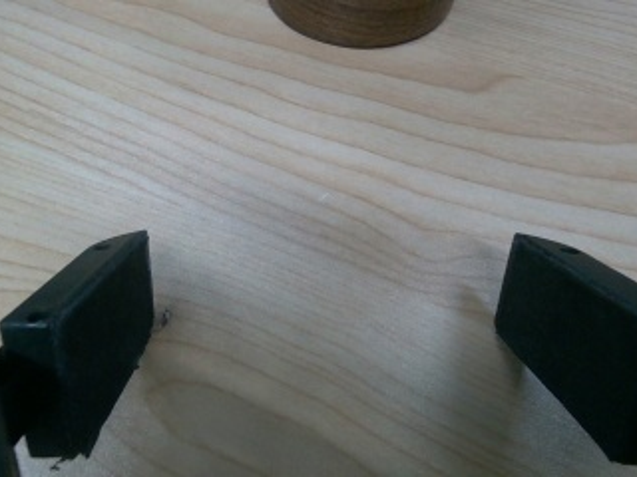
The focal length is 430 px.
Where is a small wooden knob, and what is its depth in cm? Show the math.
Position in the image: (357, 24)
Opposite edges: (287, 23), (436, 23)
Apparent size = 436 - 287 = 149 px
Physical size ≈ 5.0 cm
Distance = focal length · physical size / apparent size = 430 · 5.0 / 149 = 14.4 cm
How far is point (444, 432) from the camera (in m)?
0.089
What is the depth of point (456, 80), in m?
0.137
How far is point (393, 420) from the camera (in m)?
0.091
